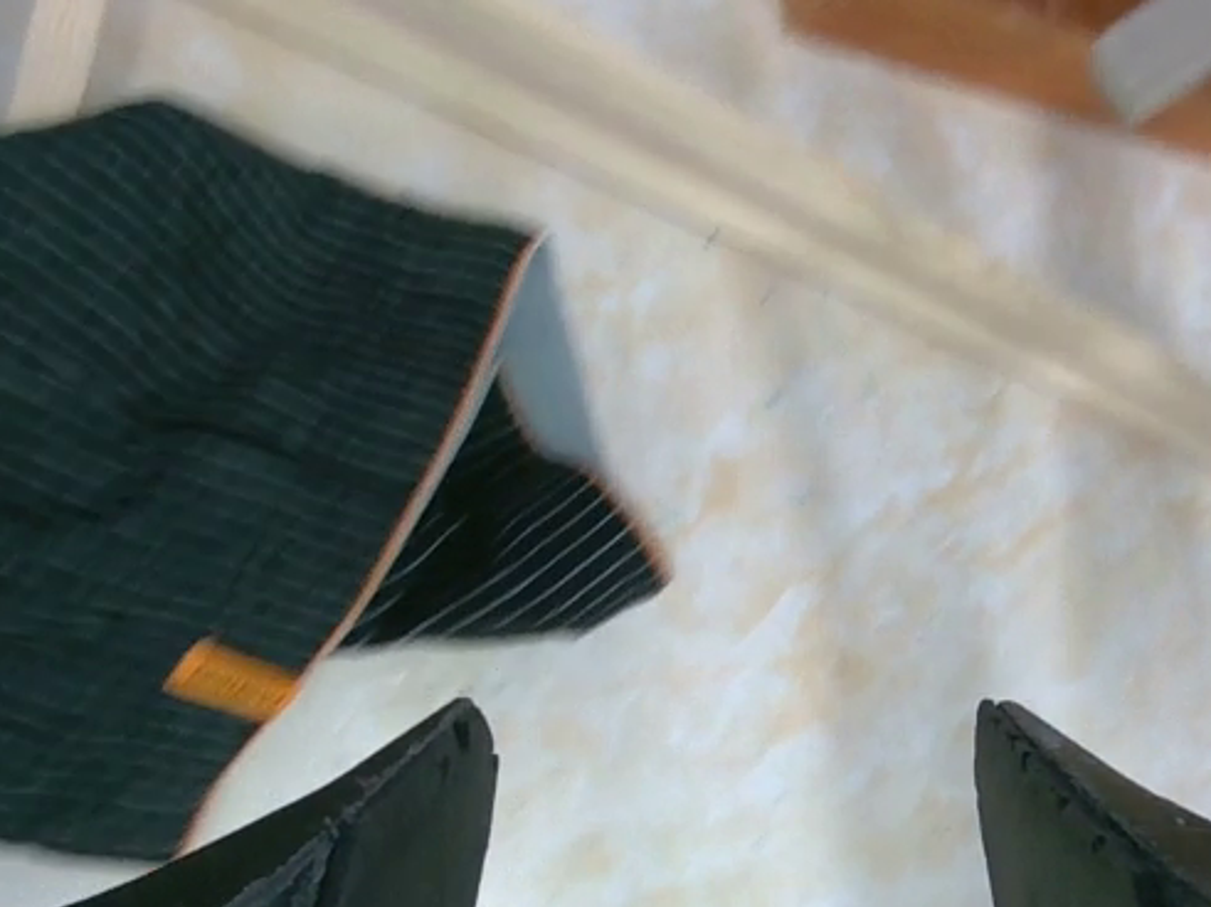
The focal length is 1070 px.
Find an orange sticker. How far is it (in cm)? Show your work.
Position in the image: (233, 683)
Opposite edges: (182, 663), (284, 705)
Apparent span = √((284 - 182)² + (705 - 663)²) = 110 px
Physical span ≈ 2.4 cm
Distance from the camera = focal length × physical span / apparent span = 1070 × 2.4 / 110 = 23.3 cm
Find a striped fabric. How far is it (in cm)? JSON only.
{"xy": [80, 358], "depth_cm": 20.7}
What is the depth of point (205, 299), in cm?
22.5
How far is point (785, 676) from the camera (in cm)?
36.6
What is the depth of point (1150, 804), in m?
0.106
